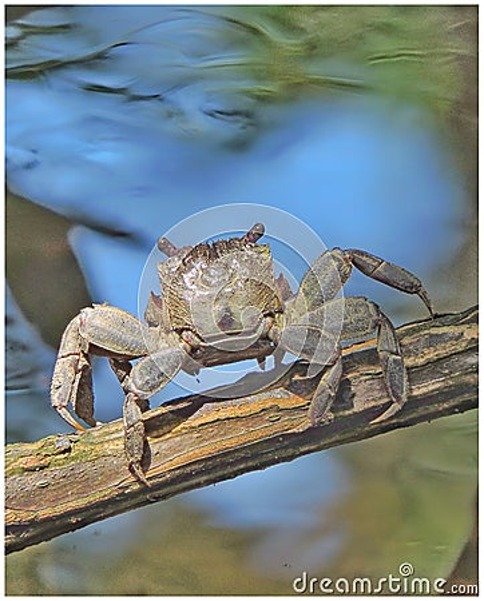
The length of the crab is what, in centimetres? Just the number.

9.8

Find the depth of the crab. I need it in centimetres. Just the number.

32.6

